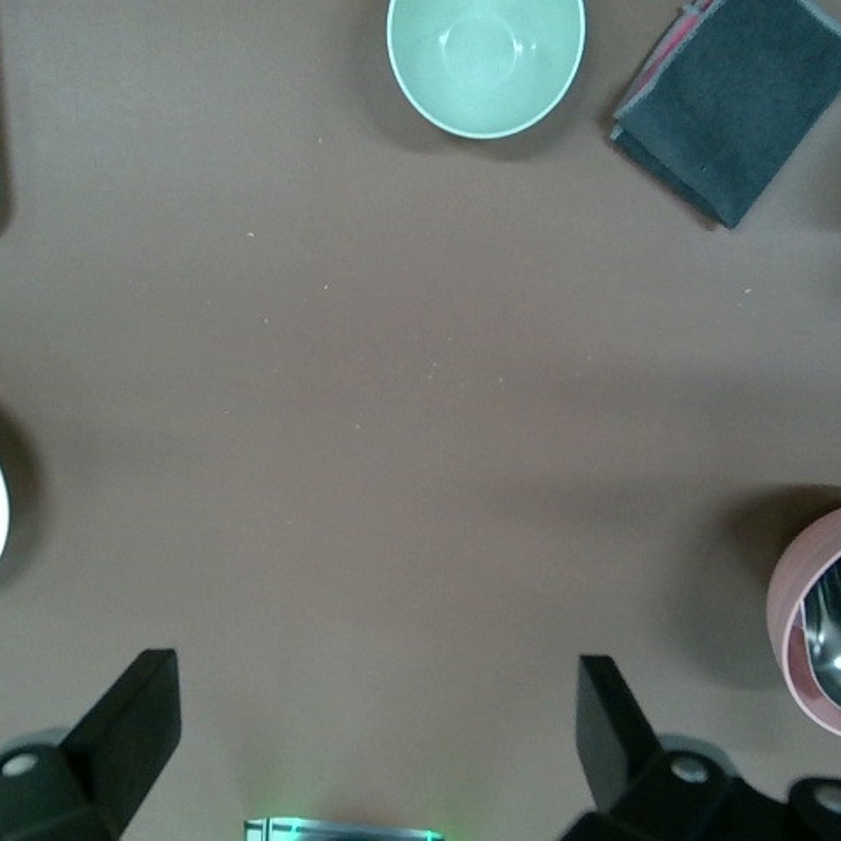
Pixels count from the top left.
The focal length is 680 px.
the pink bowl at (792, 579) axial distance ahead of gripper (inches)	13
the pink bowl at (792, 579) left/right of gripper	right
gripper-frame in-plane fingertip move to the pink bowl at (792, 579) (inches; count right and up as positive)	11, -4
